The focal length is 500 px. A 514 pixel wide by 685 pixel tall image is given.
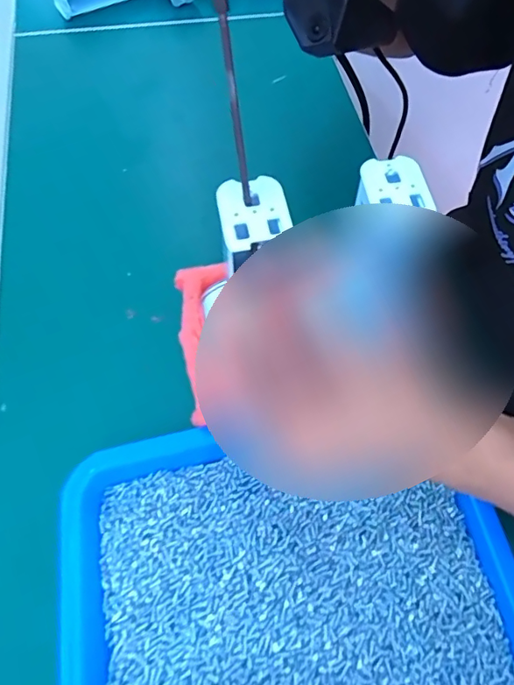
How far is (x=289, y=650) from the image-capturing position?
0.919ft

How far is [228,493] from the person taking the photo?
30.7 centimetres

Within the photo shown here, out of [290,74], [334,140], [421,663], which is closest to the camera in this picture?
[421,663]

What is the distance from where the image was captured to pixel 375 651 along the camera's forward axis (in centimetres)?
27.6

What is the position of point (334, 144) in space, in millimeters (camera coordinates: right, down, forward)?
(78, -201, 465)

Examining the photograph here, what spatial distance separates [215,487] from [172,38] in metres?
0.416

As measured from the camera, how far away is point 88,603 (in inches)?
11.27

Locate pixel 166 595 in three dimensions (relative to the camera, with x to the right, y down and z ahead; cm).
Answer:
(-4.2, 11.9, 29.1)

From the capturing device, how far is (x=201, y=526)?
30.2 cm

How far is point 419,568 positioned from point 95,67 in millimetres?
473

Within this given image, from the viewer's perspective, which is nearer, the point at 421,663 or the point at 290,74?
the point at 421,663

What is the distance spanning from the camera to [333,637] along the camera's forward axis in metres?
0.279

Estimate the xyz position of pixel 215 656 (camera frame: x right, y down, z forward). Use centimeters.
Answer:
(-1.6, 14.3, 28.3)

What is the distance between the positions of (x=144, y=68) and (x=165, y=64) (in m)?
0.021

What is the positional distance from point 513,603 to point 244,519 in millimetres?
143

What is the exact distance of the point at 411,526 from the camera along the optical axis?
0.290 m

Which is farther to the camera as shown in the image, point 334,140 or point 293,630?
point 334,140

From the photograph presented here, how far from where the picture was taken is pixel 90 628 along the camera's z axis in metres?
0.284

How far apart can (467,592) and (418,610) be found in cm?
2.7

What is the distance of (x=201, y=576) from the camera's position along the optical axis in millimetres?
294

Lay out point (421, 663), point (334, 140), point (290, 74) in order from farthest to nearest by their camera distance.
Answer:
1. point (334, 140)
2. point (290, 74)
3. point (421, 663)

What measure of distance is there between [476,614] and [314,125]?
39.2 cm

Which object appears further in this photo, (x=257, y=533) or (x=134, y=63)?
(x=134, y=63)
